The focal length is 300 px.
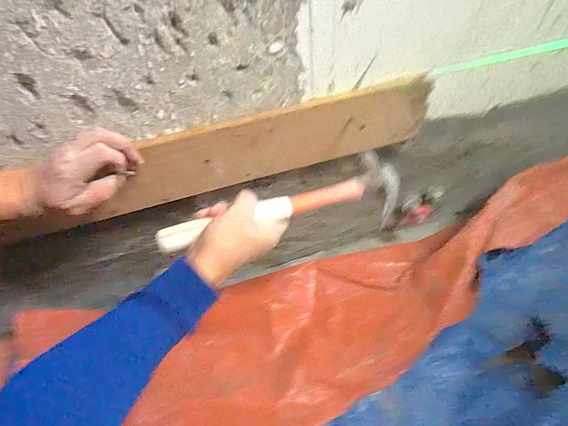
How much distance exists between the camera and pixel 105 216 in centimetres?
45.6

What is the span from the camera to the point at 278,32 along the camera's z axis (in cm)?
37.1

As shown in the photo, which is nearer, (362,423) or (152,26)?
(152,26)

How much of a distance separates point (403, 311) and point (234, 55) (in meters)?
0.513

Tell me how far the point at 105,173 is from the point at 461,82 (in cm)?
54.0

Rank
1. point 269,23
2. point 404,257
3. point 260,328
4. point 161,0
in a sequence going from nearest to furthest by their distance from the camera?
point 161,0 < point 269,23 < point 260,328 < point 404,257

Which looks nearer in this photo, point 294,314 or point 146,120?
point 146,120

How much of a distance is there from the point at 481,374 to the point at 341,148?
17.22 inches

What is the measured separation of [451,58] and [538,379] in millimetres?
506

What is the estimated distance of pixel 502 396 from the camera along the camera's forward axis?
1.540 ft

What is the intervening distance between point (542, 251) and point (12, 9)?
2.861 ft

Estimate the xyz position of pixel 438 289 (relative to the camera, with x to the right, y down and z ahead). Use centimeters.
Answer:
(28.7, 14.3, 56.7)

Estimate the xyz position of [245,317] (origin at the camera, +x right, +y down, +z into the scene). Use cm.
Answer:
(-7.5, 20.2, 59.0)

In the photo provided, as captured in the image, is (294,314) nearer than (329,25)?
No

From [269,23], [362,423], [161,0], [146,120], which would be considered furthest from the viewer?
[362,423]

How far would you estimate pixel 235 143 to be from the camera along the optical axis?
43.6cm

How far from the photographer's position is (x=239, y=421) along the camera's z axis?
0.476 m

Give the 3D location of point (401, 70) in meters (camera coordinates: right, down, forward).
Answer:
(0.172, -0.210, 0.447)

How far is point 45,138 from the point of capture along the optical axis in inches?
14.97

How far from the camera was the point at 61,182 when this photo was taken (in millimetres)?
332

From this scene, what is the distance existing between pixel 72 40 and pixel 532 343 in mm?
767

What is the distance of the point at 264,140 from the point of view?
0.449 meters

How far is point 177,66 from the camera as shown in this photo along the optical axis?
0.366 meters
